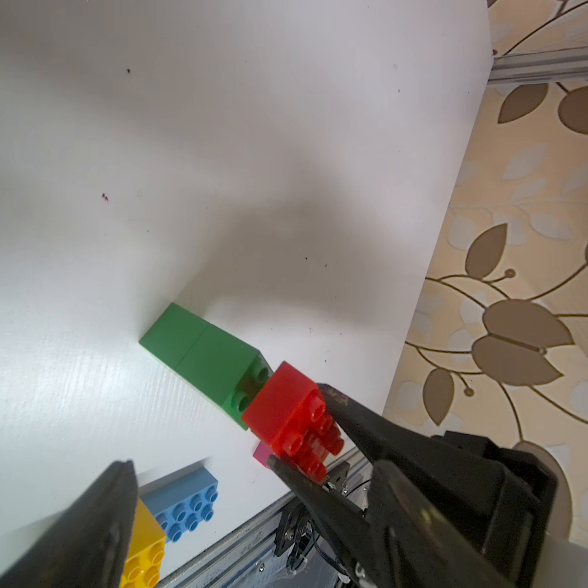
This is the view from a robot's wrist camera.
Question: Gripper fingertips to the yellow brick located at <148, 537>, straight line: more than 0.08 metres?
Answer: yes

Question: From the camera's view, does the gripper sit left or right of the green brick located at <220, 364>?
Answer: right

Question: To land on the green brick located at <220, 364>, should the yellow brick located at <148, 537> move up or down on screen?
Answer: up

